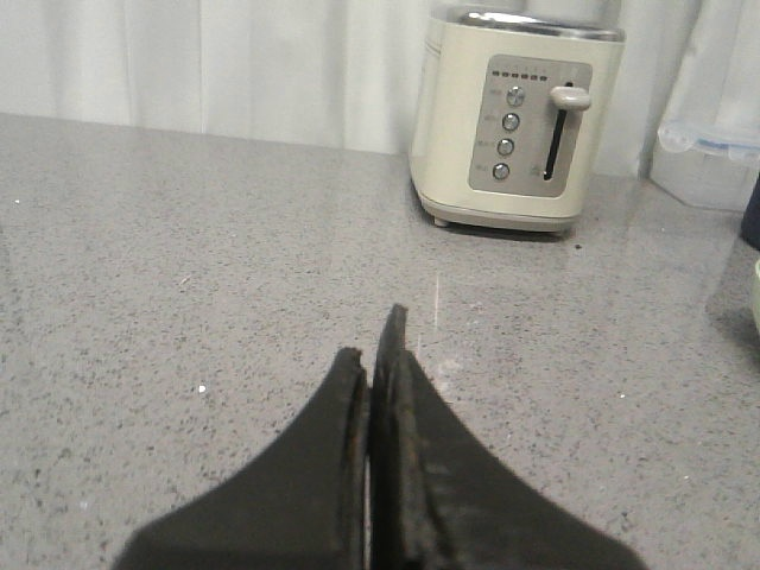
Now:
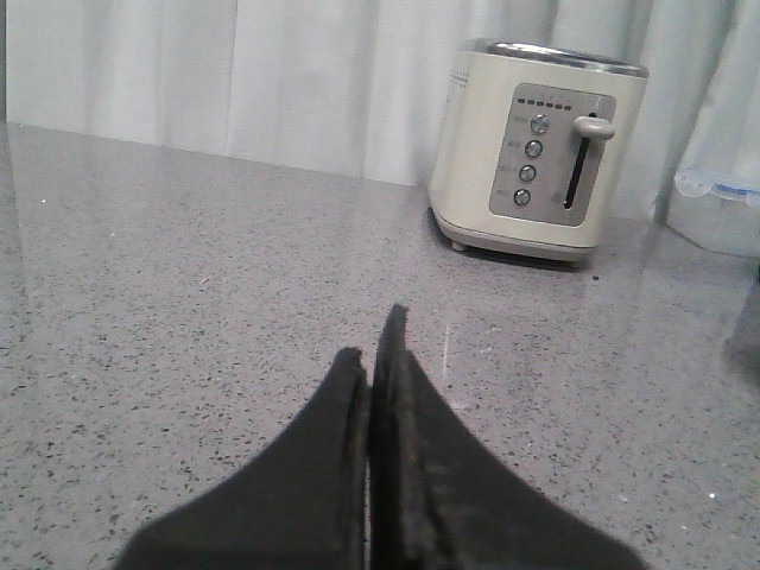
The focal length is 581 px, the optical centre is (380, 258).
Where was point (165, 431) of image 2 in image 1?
[150, 450]
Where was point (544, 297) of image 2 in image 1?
[526, 272]
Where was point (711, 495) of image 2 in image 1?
[686, 477]
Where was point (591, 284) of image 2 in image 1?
[574, 254]
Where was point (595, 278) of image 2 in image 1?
[577, 247]
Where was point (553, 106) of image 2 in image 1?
[529, 77]
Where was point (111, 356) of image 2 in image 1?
[93, 372]
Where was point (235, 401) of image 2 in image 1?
[219, 412]
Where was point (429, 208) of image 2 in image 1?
[411, 181]
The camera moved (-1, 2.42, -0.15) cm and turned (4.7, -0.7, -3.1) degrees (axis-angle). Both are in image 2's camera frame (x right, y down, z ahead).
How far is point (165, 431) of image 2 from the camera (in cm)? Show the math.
Same point in image 1: (150, 450)
Lens distortion: small
Without the rotation = (150, 450) rotated by (-4.7, 0.7, 3.1) degrees = (140, 490)
Parallax in y = 490 - 431 = 59 px
Pixels from centre = 490 - 258 = 232 px
Depth = (focal length * move down - pixels from centre * move ahead) / parallax = (581 * 2.42 - 232 * (-0.15)) / 59 = (1406.02 - (-34.8)) / 59 = 1440.82 / 59 = 24.4 cm
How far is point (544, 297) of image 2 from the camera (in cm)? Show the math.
Same point in image 1: (526, 272)
Lens distortion: small
Without the rotation = (526, 272) rotated by (-4.7, 0.7, 3.1) degrees = (532, 328)
Parallax in y = 328 - 297 = 31 px
Pixels from centre = 328 - 258 = 70 px
Depth = (focal length * move down - pixels from centre * move ahead) / parallax = (581 * 2.42 - 70 * (-0.15)) / 31 = (1406.02 - (-10.5)) / 31 = 1416.52 / 31 = 45.7 cm
